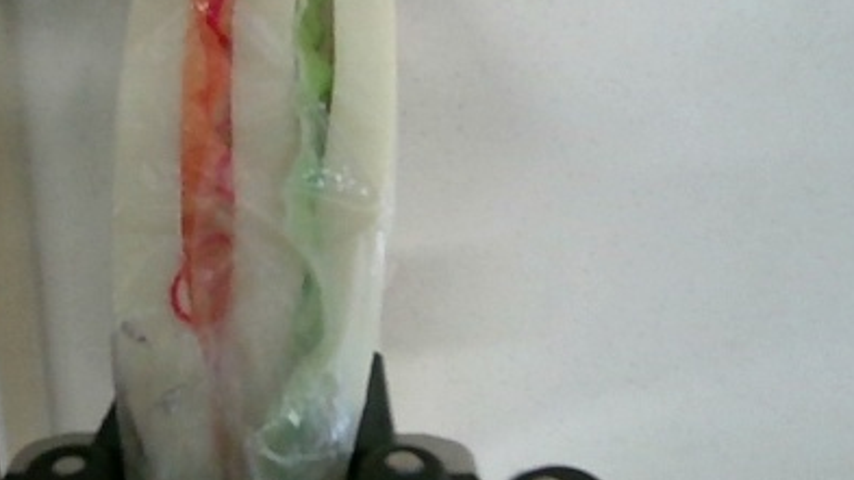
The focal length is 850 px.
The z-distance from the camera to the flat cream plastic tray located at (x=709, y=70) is 20 cm.
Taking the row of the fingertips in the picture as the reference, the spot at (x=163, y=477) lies below it.
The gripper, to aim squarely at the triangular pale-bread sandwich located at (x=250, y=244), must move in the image up.
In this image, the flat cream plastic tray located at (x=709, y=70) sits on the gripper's right.
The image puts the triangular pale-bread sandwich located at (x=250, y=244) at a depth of 13 cm.
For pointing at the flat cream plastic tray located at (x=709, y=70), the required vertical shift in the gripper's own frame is up.
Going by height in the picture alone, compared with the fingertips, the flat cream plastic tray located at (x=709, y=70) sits higher.
